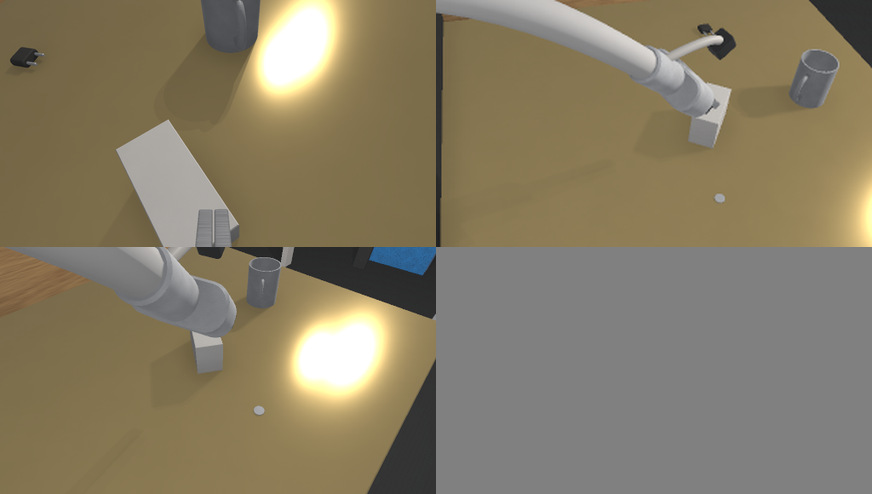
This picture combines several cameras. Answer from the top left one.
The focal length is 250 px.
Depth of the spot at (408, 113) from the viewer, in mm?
287 mm from the camera.
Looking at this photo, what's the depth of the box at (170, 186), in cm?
Its depth is about 19.2 cm.
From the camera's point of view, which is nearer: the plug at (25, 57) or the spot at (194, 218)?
Closer: the spot at (194, 218)
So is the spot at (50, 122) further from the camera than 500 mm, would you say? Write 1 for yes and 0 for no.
0
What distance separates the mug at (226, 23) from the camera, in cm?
Maybe 31.7 cm.
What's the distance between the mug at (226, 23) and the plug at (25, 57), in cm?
It's about 29.9 cm.
